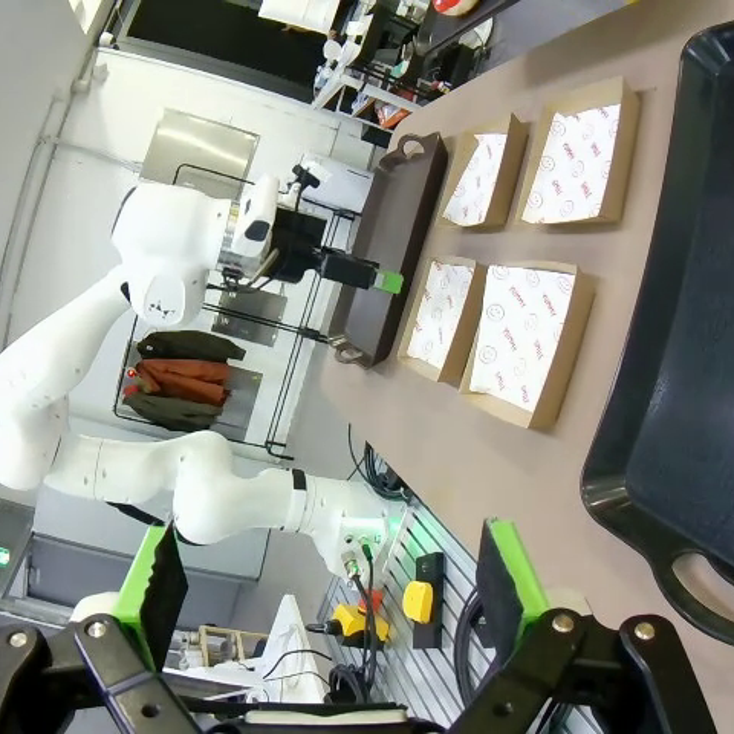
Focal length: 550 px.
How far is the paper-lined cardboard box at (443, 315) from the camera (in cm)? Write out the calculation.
Real span ≈ 15.1 cm
Edge pixels: (426, 377), (460, 259)
Span in the image = √((460 - 426)² + (377 - 259)²) = 123 px
Depth = focal length × real span / span in the image = 550 × 15.1 / 123 = 67.5 cm
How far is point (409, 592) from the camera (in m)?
0.81
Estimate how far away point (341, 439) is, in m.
3.40
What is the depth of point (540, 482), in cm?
45.0
